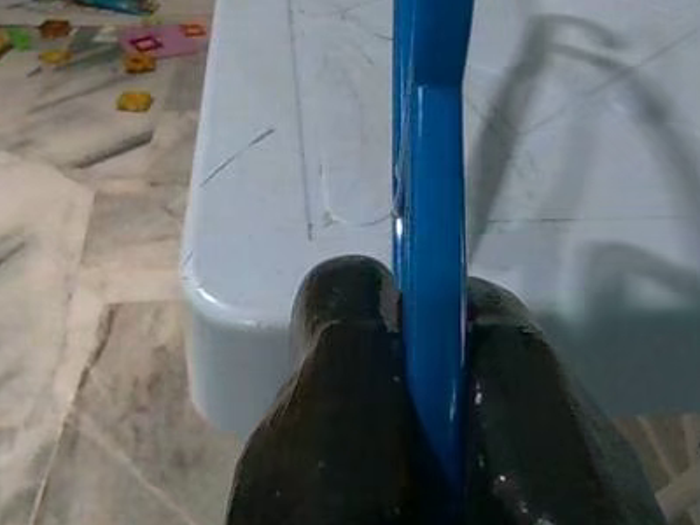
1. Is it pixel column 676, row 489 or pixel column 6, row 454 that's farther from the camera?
pixel column 6, row 454
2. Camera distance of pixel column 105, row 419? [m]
1.025
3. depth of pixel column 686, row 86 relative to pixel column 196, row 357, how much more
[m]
0.097
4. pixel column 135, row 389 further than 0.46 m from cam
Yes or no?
Yes.
